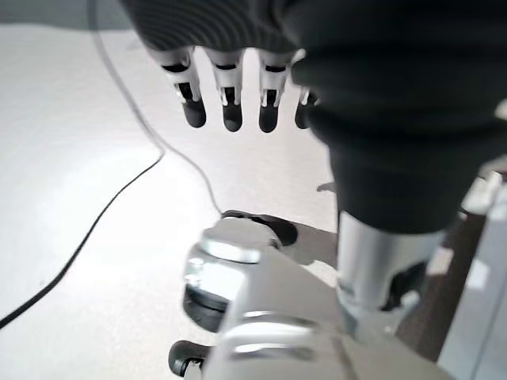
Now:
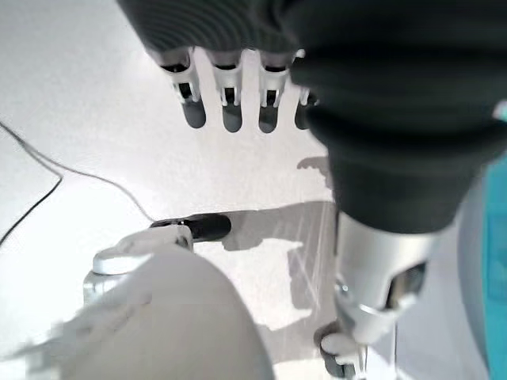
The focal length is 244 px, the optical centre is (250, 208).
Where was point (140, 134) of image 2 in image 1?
hidden
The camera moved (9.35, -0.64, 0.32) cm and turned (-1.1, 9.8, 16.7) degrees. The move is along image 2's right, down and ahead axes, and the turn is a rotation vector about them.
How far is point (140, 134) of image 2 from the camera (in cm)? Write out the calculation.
Same point in image 1: hidden, so can't triangulate
Depth ~ 61.9 cm
